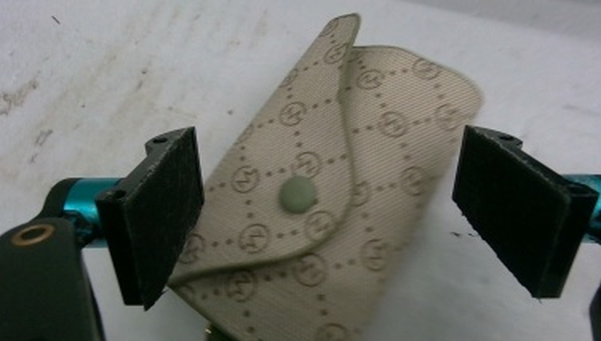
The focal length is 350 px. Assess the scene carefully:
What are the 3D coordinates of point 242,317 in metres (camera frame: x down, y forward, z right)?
(0.041, 0.097, -0.016)

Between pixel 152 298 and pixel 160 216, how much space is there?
0.057 ft

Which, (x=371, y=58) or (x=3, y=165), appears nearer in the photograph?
(x=371, y=58)

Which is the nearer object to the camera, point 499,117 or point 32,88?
point 499,117

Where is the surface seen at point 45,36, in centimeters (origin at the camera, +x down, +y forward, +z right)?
(-6.7, 17.0, -12.6)

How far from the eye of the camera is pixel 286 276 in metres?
0.099

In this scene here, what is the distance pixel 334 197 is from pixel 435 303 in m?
0.044

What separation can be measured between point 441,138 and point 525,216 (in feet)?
0.143

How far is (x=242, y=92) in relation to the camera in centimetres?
14.2

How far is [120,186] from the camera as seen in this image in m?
0.070

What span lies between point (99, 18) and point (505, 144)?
0.185 metres

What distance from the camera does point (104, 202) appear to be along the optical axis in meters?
0.065

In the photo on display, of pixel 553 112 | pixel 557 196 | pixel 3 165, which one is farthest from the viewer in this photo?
pixel 3 165

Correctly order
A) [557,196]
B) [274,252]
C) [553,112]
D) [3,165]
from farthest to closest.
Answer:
[3,165] > [553,112] > [274,252] > [557,196]

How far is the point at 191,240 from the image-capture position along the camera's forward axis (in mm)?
96

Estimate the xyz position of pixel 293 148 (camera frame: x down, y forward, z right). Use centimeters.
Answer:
(-0.7, 11.0, -0.2)

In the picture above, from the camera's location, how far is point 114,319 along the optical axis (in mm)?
116

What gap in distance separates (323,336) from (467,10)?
0.138m

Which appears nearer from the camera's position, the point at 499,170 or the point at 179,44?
the point at 499,170

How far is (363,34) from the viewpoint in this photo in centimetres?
14.6

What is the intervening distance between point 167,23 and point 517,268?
6.57 inches

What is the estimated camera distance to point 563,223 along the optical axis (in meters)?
0.066

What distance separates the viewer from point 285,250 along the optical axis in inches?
3.87
